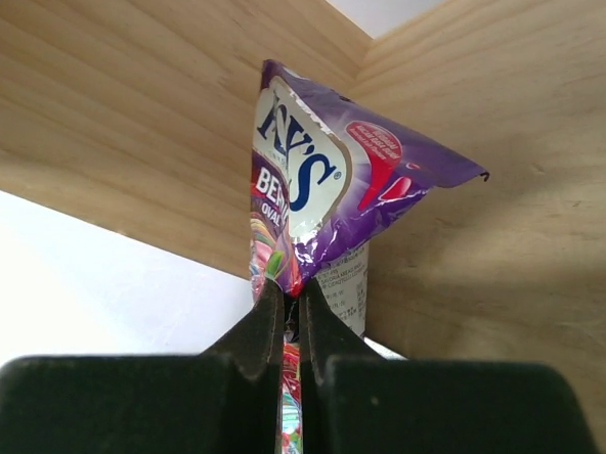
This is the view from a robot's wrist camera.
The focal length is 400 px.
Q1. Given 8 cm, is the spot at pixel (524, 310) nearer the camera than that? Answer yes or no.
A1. No

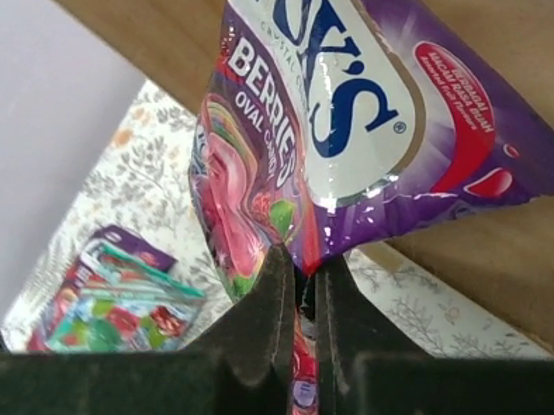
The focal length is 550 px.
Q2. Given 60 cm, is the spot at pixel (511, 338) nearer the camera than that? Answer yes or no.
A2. Yes

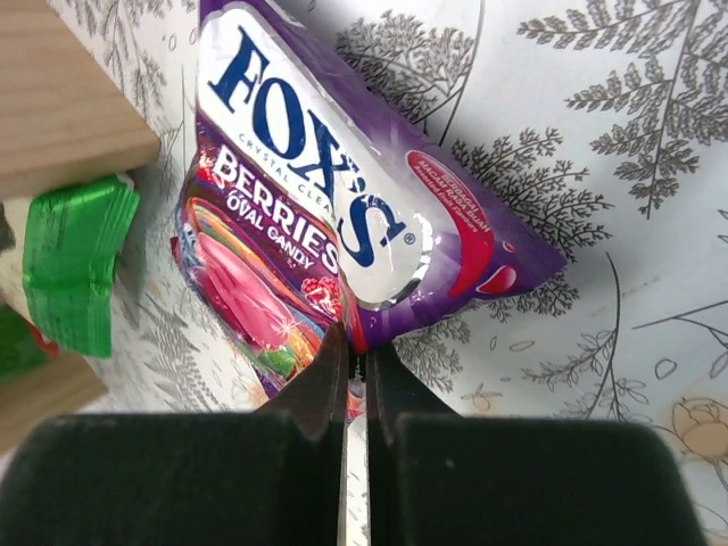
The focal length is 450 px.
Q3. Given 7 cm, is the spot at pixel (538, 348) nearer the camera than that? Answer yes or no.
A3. No

